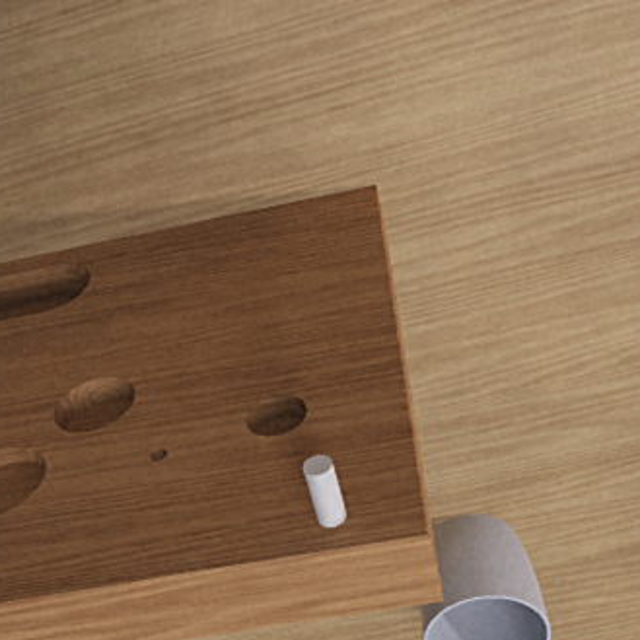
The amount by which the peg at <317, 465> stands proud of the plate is 1.6cm.
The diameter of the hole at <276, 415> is 1.7cm.
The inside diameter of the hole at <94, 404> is 2.4cm.
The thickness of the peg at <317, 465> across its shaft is 0.7cm.
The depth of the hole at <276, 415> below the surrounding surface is 0.8cm.
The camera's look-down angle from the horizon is 56°.
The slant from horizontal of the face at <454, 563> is 87°.
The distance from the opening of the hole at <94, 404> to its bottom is 0.8cm.
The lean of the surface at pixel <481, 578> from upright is 1°.
